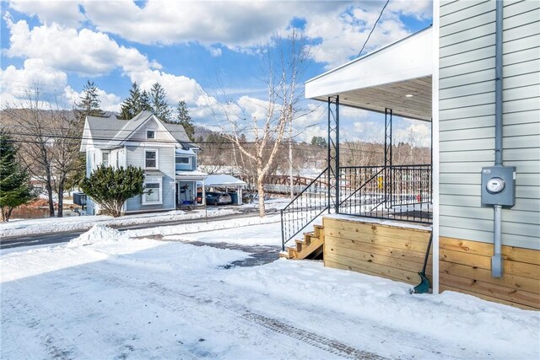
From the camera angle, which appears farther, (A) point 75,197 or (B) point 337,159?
(A) point 75,197

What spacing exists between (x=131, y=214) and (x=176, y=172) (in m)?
5.11

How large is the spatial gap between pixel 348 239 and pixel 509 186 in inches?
102

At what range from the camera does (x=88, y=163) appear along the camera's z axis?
87.5ft

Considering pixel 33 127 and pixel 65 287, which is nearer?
pixel 65 287

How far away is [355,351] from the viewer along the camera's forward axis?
330cm

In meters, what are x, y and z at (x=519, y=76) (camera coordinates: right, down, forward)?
(2.73, -1.14, 3.85)

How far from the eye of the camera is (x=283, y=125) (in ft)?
57.6

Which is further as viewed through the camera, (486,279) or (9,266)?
(9,266)

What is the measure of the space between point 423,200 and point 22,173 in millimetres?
21510

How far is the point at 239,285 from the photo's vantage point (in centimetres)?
544

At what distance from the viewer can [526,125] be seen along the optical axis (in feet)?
12.5

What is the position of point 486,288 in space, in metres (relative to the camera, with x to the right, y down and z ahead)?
(2.54, 1.28, 4.12)

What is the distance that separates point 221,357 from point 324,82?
4.59 metres

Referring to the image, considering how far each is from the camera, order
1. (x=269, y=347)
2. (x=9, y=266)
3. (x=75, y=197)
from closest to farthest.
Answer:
(x=269, y=347), (x=9, y=266), (x=75, y=197)

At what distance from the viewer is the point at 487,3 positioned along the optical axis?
410 centimetres

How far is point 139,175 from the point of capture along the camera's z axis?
20.6m

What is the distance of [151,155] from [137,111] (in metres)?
27.0

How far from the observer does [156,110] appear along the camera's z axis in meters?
52.3

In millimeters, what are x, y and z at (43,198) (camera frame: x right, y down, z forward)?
(-25199, 2065, 39094)

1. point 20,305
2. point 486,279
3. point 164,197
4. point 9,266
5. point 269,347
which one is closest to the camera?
point 269,347

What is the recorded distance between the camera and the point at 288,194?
3488cm

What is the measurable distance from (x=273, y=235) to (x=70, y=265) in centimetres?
542
